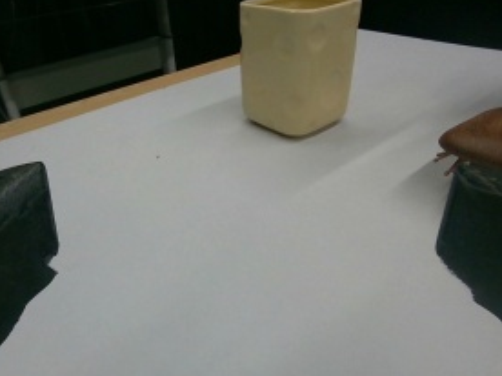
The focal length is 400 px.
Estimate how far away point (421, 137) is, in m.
0.355
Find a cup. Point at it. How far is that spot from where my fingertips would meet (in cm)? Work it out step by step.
Where the fingertips would meet: at (237, 175), depth: about 10.8 cm
Cup: at (301, 60), depth: about 31.3 cm
Ahead = object depth - fingertip depth = 31.3 - 10.8 = 20.5 cm
Right of the fingertips: about 5.9 cm
Down from the fingertips: about -10.0 cm
Total distance = sqrt(ahead^2 + right^2 + down^2) = sqrt(20.5^2 + 5.9^2 + (-10.0)^2) = 23.6 cm
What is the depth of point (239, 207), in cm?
28.3
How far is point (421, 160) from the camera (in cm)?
32.3
